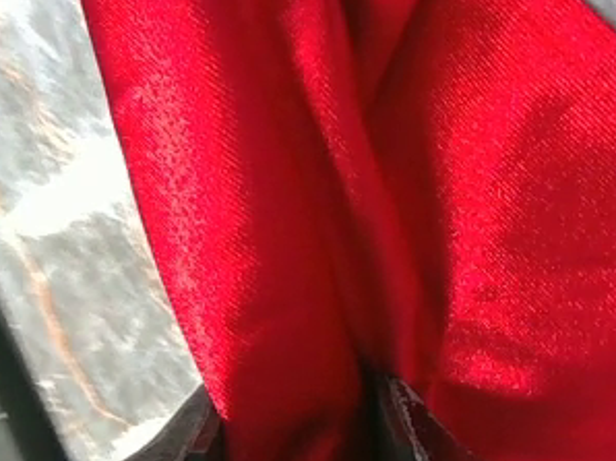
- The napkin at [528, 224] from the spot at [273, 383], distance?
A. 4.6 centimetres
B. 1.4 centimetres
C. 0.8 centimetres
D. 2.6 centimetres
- A
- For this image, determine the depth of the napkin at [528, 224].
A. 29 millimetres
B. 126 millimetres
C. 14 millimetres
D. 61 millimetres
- B
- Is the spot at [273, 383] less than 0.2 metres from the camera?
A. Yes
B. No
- A
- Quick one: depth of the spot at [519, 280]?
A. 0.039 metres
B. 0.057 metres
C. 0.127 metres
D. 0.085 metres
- C
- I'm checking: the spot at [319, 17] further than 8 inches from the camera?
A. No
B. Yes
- A
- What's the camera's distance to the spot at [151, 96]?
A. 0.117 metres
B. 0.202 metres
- A
